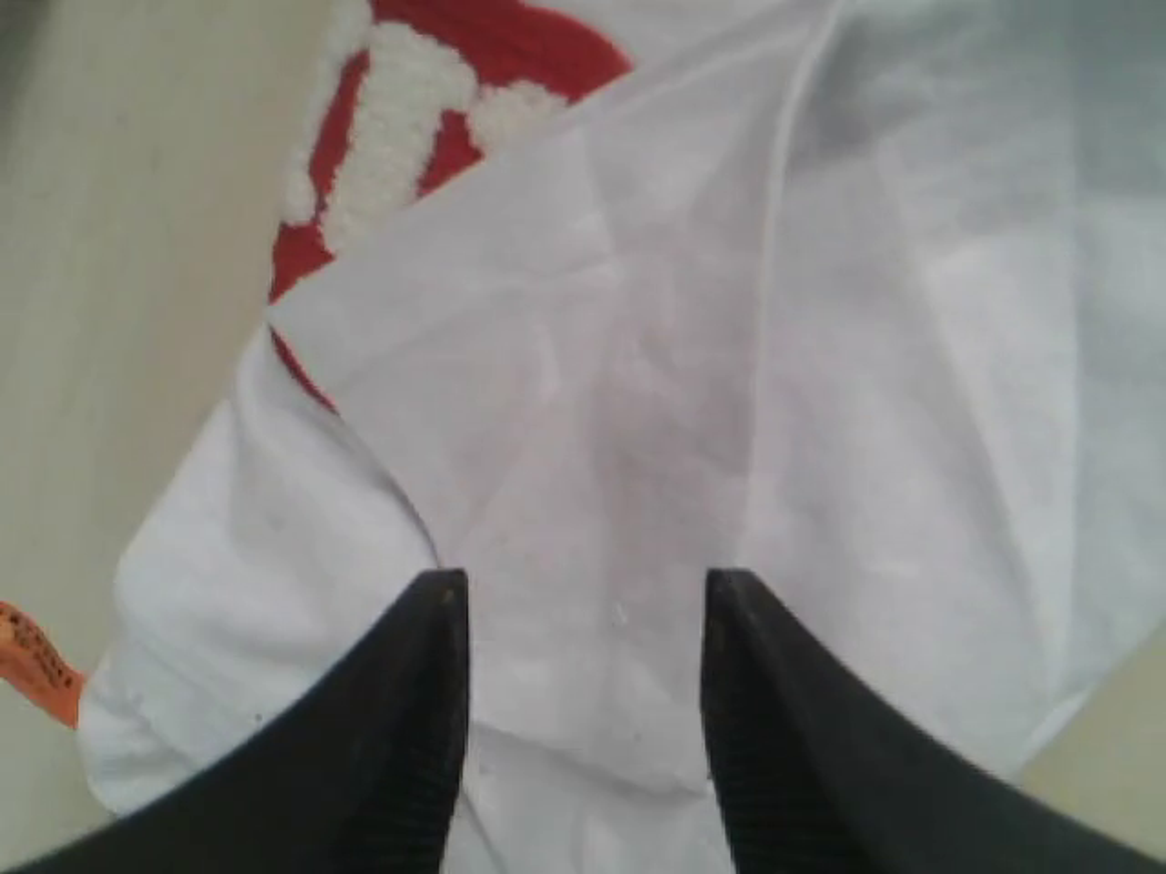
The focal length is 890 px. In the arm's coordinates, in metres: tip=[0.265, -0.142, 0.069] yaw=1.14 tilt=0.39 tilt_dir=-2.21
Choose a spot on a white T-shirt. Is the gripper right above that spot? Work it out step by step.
White T-shirt: at (600, 401)
Spot straight below the gripper: (680, 515)
Offset right in the picture ≈ -0.016 m
Offset up in the picture ≈ 0.019 m
Picture right, in the arm's axes = (cos(yaw), sin(yaw)) = (cos(1.14), sin(1.14)) = (0.418, 0.909)
Picture up, in the arm's axes = (-sin(yaw), cos(yaw)) = (-0.909, 0.418)
Move = offset right * picture right + offset up * picture up = -0.016 * (0.418, 0.909) + 0.019 * (-0.909, 0.418) = (-0.024, -0.007) m
Goal = tip + move = (0.265, -0.142) + (-0.024, -0.007) = (0.241, -0.149) m
Length of the move = sqrt((-0.024)^2 + (-0.007)^2) = 0.025 m
Lined up (within 0.02 m)? 0.025 >= 0.02, so no
